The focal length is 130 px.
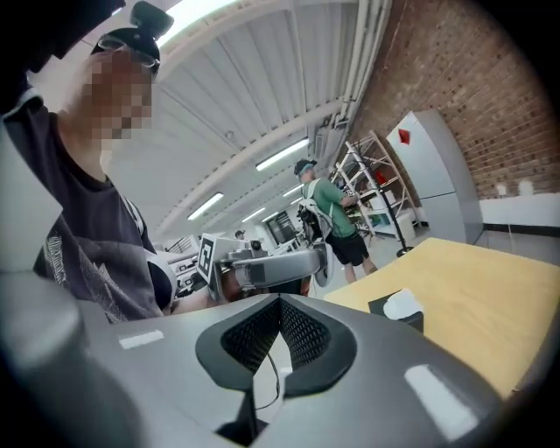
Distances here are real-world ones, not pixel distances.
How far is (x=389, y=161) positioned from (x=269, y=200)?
3.90m

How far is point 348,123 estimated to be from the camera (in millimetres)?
2141

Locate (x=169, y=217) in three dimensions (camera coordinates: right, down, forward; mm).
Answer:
(-2813, -285, 2755)

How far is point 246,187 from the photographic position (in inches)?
150.32

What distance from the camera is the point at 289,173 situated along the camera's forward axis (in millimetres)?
4238

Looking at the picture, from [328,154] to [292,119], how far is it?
71.77 inches

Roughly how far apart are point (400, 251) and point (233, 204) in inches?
182.41

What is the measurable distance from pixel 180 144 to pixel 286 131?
1.75 meters

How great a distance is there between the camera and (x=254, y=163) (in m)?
2.86

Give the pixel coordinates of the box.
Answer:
[398,309]

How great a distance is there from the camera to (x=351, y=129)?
7.685 ft

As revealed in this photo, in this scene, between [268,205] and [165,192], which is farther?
[268,205]

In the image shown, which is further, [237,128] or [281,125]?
[281,125]

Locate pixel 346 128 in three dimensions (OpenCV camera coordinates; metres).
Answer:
(1.433, -2.182, 2.285)

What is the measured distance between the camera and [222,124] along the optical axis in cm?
152.0

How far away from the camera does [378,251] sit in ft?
6.67

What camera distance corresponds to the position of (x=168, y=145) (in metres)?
1.31
